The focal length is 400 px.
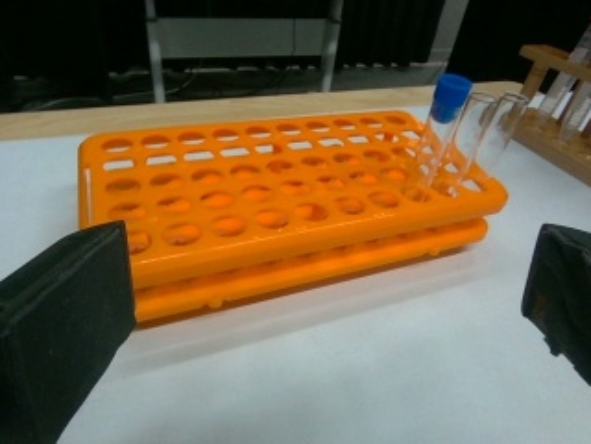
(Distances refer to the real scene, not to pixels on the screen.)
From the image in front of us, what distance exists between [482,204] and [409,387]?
0.389 ft

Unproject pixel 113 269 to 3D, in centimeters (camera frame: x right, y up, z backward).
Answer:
(-3.6, -0.9, -7.9)

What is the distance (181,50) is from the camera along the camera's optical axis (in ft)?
5.208

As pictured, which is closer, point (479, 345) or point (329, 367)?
point (329, 367)

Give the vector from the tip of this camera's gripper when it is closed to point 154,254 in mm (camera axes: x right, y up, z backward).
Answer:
(-71, -7, -64)

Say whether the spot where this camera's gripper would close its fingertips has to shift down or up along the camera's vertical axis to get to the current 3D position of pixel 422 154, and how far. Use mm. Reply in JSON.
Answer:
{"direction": "up", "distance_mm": 45}

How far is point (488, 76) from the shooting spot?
1.327 metres

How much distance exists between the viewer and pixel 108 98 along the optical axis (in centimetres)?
150.1

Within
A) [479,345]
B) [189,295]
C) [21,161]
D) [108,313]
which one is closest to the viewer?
[108,313]

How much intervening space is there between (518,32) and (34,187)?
1371mm

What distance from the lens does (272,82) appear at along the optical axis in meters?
2.121

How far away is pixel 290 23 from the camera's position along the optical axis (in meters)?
1.673

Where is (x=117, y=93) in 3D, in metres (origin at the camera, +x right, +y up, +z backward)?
(-0.825, 0.593, -1.837)

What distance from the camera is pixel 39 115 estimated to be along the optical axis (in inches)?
15.59

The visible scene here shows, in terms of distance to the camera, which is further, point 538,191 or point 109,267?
point 538,191

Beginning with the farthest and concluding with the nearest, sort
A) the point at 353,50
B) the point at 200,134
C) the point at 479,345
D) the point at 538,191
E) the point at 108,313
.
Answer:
the point at 353,50 → the point at 538,191 → the point at 200,134 → the point at 479,345 → the point at 108,313

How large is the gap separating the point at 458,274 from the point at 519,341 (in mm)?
52

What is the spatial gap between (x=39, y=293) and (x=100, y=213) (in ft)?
0.475

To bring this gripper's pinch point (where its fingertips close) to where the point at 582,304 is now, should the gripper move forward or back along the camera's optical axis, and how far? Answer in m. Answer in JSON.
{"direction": "back", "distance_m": 0.042}

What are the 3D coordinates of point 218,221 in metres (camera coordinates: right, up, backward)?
(-0.039, 0.000, -0.201)

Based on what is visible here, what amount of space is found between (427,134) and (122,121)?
31.7 centimetres

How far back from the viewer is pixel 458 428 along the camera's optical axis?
0.595ft

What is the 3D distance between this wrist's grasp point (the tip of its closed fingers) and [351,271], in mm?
122

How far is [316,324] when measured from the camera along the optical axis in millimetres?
216

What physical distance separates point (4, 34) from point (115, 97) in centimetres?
45.7

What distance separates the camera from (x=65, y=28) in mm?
1417

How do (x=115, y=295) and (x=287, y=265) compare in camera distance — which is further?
(x=287, y=265)
